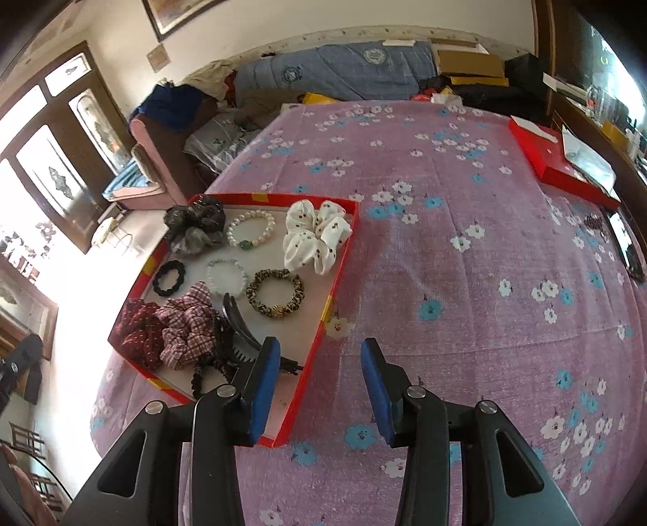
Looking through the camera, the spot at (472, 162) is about 32 cm away.
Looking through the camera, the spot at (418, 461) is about 5 cm away.
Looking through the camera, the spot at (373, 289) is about 24 cm away.
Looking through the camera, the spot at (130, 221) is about 209 cm away.
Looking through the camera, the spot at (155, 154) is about 126 cm away.
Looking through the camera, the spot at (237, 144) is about 132 cm away.
